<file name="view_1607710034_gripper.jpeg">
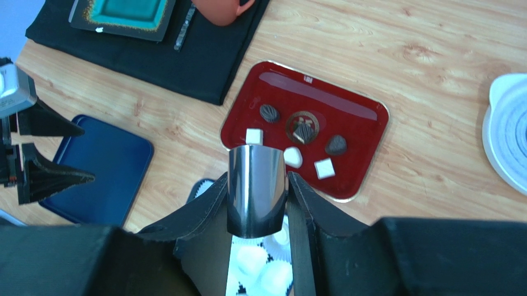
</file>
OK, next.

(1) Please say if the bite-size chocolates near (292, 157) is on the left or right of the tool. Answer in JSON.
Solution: {"estimate": "right"}
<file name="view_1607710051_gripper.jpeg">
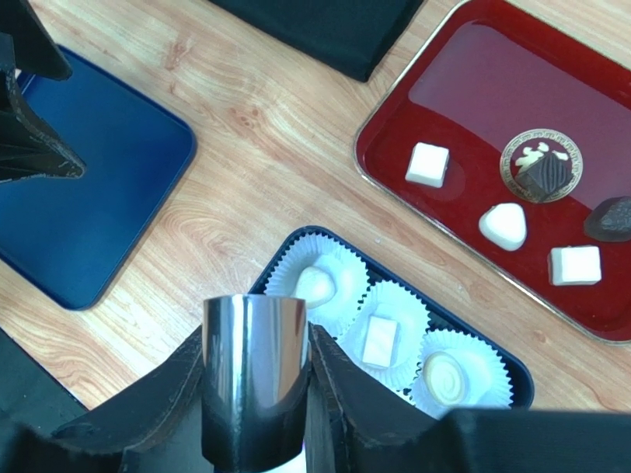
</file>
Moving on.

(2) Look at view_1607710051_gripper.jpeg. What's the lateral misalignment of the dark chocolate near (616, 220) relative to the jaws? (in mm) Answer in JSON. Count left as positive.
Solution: {"left_mm": -242}
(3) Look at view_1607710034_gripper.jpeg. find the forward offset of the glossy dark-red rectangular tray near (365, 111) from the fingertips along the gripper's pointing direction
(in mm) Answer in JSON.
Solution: {"estimate_mm": 231}
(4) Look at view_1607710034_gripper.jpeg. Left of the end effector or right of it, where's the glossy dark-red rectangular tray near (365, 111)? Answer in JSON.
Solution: {"estimate": "right"}
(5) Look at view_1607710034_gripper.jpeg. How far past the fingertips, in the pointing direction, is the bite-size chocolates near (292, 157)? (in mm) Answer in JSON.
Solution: {"estimate_mm": 170}
